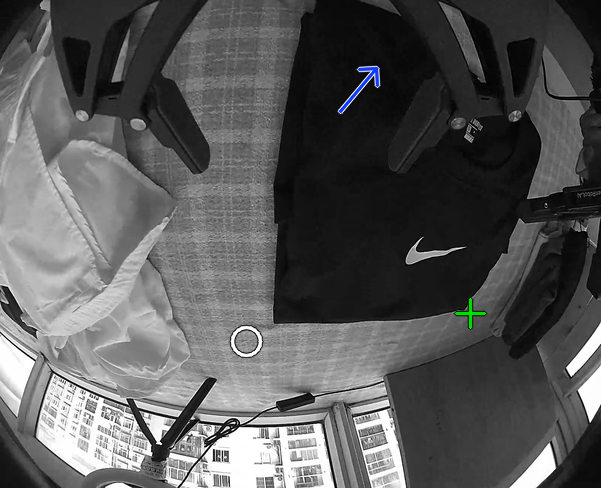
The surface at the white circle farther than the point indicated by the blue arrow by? About 13.7 centimeters.
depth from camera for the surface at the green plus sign Somewhere near 30.5 centimeters.
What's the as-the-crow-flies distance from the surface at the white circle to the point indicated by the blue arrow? Around 29.2 centimeters, point to point.
